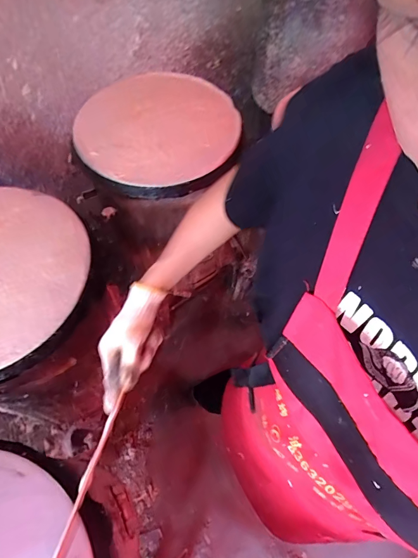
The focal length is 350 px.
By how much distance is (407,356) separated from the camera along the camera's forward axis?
0.243 metres

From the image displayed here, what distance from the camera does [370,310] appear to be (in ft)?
0.874

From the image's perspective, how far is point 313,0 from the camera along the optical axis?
3.503ft

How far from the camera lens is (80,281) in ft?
1.967

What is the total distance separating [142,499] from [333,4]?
5.475 ft

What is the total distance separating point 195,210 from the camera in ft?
1.637

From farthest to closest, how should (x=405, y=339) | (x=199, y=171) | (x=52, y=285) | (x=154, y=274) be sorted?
1. (x=199, y=171)
2. (x=52, y=285)
3. (x=154, y=274)
4. (x=405, y=339)

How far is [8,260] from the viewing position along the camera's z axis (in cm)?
59.8

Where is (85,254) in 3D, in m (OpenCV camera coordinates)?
(-0.217, -0.043, 0.620)

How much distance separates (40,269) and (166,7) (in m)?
1.133

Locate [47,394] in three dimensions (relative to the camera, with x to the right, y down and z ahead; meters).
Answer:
(-0.326, 0.233, 0.711)

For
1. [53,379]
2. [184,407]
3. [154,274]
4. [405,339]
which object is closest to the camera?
[405,339]

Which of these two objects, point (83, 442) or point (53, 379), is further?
point (83, 442)

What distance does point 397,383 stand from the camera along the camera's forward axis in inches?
10.13

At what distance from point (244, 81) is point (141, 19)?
0.533m

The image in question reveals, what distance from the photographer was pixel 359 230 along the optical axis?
0.252 metres

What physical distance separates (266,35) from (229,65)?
0.294 meters

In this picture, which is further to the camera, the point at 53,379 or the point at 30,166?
the point at 30,166

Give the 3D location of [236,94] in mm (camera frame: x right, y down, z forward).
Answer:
(124, -830, 1589)

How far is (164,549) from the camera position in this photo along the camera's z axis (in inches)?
43.36

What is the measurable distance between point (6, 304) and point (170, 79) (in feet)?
2.229

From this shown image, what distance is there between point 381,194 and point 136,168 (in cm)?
61.4

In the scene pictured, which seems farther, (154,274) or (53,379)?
(53,379)
